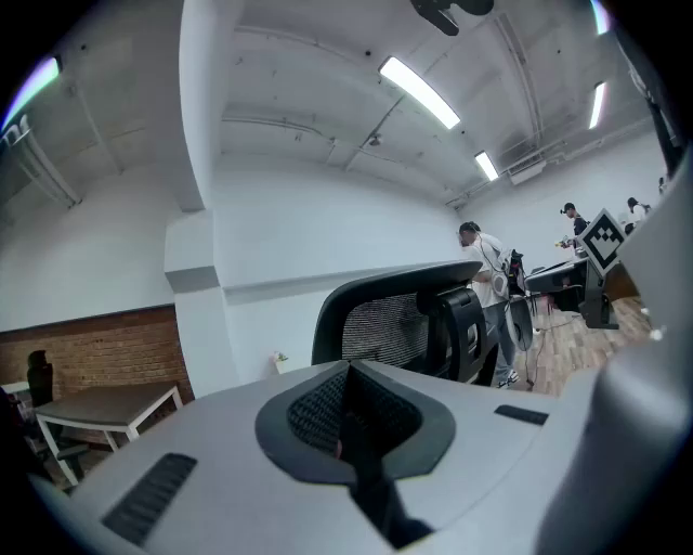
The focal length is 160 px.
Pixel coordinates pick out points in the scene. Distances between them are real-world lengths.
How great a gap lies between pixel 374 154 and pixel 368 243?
1.435 metres

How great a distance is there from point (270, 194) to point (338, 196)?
0.892 metres

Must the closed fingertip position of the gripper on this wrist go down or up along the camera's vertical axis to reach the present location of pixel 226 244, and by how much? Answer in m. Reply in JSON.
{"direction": "up", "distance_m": 0.357}

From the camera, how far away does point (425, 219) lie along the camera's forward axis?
3.075 metres

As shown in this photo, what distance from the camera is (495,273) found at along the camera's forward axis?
1.134 meters

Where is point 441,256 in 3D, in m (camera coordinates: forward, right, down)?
(3.043, 1.906, -0.433)

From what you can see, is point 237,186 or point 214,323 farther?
point 237,186

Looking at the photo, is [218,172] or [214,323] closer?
[214,323]

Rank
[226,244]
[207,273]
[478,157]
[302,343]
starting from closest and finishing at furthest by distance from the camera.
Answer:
[207,273] → [226,244] → [302,343] → [478,157]

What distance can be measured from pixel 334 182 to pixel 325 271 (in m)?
1.333

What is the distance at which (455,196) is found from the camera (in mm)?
3599

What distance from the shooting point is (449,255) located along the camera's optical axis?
3.261m

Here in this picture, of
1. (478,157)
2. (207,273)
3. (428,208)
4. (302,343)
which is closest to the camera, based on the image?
(207,273)

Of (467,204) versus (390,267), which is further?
(467,204)

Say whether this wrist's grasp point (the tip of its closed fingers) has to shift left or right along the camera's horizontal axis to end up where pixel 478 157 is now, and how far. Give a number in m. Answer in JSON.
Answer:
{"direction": "right", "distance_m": 2.139}

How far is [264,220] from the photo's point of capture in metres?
1.510

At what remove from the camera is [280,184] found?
5.557 feet

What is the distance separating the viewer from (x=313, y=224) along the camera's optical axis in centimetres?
177.7

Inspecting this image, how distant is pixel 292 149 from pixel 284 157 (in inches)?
6.57

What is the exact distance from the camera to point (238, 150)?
148.0cm

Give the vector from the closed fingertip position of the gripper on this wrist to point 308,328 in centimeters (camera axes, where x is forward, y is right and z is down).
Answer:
(150.5, -41.3, 47.6)

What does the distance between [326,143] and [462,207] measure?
4.221 meters

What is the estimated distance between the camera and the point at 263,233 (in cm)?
147.5

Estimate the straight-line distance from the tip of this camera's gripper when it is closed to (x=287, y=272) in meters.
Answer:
1.517

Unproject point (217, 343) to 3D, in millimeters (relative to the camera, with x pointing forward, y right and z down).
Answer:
(1038, -1028, 517)

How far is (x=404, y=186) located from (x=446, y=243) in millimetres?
1559

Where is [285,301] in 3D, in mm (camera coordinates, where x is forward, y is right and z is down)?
(1571, -623, 244)
